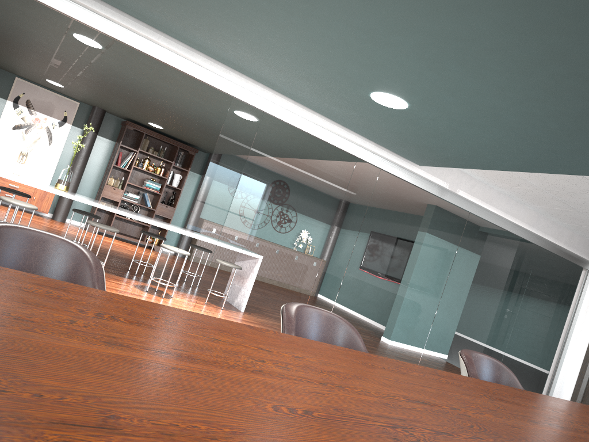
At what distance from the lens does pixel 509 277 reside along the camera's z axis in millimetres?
5734

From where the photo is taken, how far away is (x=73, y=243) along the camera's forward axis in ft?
5.34

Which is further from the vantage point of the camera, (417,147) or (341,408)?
(417,147)

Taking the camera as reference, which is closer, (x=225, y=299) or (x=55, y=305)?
(x=55, y=305)

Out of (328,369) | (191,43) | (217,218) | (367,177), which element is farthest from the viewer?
(367,177)

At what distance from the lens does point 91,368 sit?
30.9 inches

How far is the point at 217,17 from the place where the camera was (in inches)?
112

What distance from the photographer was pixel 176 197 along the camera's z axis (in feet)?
30.6

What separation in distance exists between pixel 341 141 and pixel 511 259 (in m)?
2.66

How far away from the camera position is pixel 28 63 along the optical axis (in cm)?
666

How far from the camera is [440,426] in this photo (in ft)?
3.81

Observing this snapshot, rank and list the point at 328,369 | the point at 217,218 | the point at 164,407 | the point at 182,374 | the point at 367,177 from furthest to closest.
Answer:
1. the point at 367,177
2. the point at 217,218
3. the point at 328,369
4. the point at 182,374
5. the point at 164,407

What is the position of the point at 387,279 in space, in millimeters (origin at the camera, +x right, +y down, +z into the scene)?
(893, 558, 4872)

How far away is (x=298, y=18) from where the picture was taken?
2.50 metres

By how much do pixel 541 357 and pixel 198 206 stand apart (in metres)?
4.77

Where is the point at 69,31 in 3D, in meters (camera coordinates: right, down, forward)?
(-1.89, -1.59, 4.30)

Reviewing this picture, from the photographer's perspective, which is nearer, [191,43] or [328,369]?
[328,369]

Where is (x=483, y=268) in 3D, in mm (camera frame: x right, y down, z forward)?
(2040, 512, 5507)

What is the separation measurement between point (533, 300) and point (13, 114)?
8.10 meters

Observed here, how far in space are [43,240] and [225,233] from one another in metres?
2.42

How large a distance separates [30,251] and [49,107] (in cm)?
786

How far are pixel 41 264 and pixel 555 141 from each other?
2.72 m

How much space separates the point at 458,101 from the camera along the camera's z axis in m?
2.84
